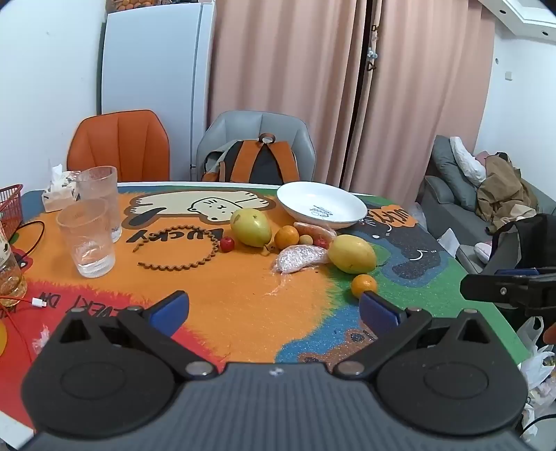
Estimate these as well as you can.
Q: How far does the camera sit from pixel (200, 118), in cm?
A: 109.3
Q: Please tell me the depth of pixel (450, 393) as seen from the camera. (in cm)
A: 4.1
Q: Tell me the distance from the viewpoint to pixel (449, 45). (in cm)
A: 130.9
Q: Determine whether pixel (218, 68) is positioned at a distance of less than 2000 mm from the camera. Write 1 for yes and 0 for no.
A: 1
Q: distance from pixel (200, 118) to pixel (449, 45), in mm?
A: 2027
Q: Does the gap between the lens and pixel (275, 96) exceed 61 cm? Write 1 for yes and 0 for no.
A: 1
